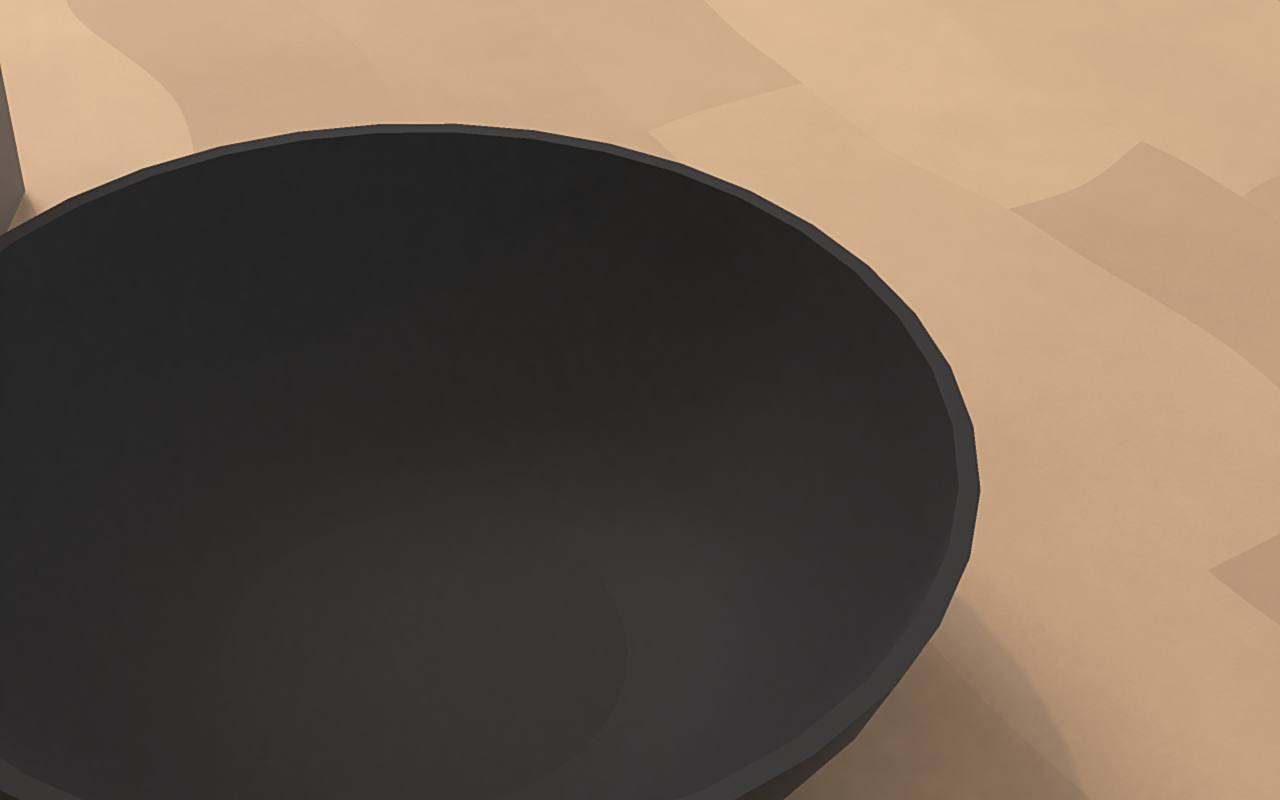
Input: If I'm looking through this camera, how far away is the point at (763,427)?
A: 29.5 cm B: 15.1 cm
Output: A: 29.5 cm
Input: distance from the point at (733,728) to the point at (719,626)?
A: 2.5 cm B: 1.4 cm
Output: A: 2.5 cm
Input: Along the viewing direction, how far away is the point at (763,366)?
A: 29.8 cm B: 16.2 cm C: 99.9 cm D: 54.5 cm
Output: A: 29.8 cm
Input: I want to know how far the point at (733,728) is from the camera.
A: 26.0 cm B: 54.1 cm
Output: A: 26.0 cm
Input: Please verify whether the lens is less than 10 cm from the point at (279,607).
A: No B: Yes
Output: A: No
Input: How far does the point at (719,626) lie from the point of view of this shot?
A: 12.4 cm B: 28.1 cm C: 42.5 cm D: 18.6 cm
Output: B: 28.1 cm
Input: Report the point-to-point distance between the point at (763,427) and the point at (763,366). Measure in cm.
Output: 1.0 cm
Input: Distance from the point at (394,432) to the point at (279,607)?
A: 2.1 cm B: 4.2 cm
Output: B: 4.2 cm
